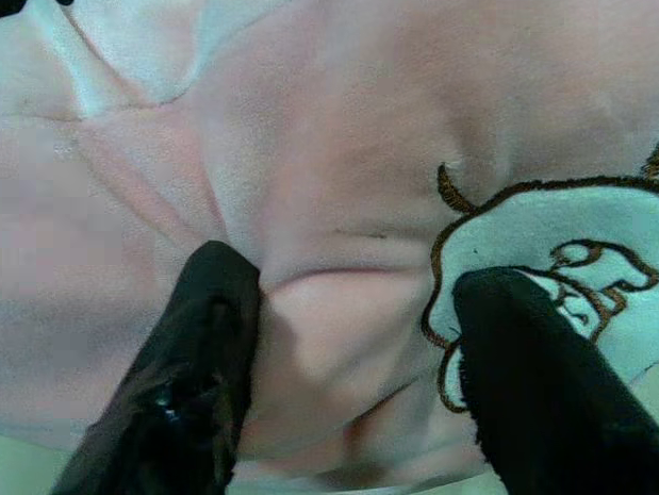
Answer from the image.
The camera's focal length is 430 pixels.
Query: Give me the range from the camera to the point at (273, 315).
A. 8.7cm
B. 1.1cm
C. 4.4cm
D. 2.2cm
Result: A
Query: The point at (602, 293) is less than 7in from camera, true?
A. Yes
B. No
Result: A
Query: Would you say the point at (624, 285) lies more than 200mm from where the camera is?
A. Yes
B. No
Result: B
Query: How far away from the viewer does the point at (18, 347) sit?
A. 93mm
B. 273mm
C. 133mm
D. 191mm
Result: A
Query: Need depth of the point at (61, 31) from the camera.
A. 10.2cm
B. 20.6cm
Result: A
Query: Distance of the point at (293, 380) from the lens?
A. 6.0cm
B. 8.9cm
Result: B
